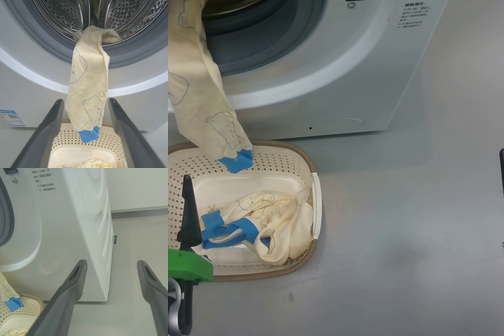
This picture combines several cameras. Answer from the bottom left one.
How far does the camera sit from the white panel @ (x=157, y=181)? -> Close to 61.9 centimetres.
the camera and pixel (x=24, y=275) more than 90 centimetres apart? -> no
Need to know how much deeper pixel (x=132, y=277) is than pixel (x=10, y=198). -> Looks like 24.5 centimetres.
